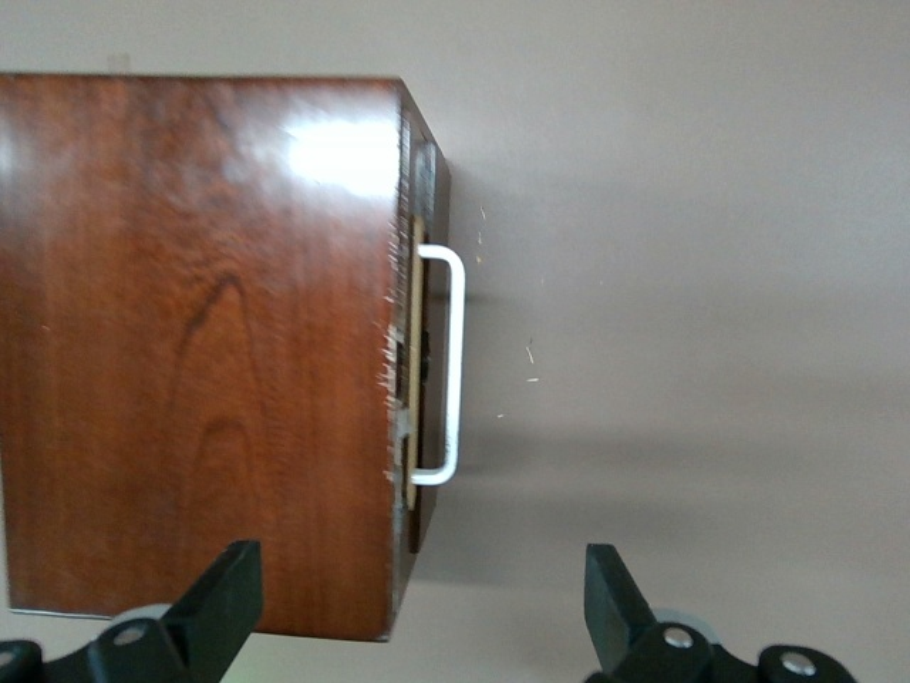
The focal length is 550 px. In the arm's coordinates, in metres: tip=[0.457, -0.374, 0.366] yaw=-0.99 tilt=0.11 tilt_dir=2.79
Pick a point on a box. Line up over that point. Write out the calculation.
Box: pixel (201, 343)
Where the gripper would land: (482, 353)
Gap right in the picture ≈ -0.160 m
Gap up in the picture ≈ 0.041 m
Picture right, in the arm's axes = (cos(yaw), sin(yaw)) = (cos(-0.99), sin(-0.99)) = (0.549, -0.836)
Picture up, in the arm's axes = (-sin(yaw), cos(yaw)) = (0.836, 0.549)
Move = gap right × picture right + gap up × picture up = -0.160 × (0.549, -0.836) + 0.041 × (0.836, 0.549) = (-0.054, 0.156) m
Goal = tip + move = (0.457, -0.374) + (-0.054, 0.156) = (0.403, -0.218) m
Distance to move = √((-0.054)² + 0.156²) = 0.165 m
Lined up before moving (within 0.02 m)? 0.165 ≥ 0.02, so no
